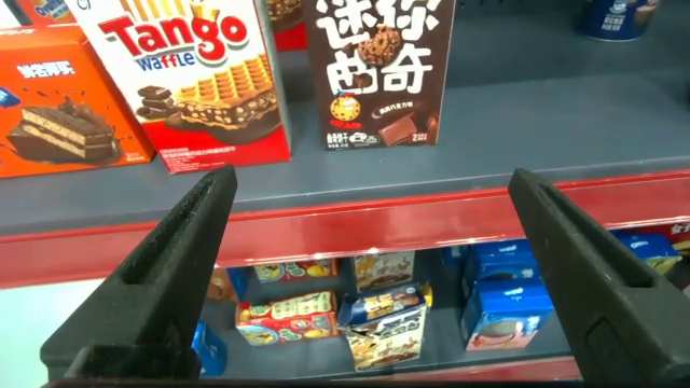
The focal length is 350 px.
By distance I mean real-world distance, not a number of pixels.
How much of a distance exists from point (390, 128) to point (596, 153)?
0.510 feet

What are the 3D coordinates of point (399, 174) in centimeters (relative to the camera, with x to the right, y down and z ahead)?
(4.0, -1.8, 25.7)

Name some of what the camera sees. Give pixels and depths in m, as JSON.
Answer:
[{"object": "brown box", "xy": [376, 70], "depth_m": 0.232}]

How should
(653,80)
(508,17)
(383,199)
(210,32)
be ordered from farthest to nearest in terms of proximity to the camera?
(508,17), (653,80), (383,199), (210,32)

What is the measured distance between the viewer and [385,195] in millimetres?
252

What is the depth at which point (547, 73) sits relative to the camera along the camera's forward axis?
1.120 ft

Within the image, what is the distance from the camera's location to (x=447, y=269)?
0.66 meters

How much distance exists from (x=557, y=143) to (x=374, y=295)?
0.972 ft

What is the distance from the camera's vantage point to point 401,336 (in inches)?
19.66

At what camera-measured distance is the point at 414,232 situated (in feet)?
0.83

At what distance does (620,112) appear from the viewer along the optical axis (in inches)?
11.51

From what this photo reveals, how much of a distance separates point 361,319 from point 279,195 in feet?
0.87

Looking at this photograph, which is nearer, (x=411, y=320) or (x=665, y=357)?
(x=665, y=357)

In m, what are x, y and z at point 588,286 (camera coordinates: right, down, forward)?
(0.059, 0.021, 0.084)

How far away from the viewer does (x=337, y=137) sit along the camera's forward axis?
26.9cm

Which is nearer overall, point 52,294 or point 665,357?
point 665,357

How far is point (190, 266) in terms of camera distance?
0.09 meters

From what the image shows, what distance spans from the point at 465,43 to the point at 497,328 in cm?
39.3
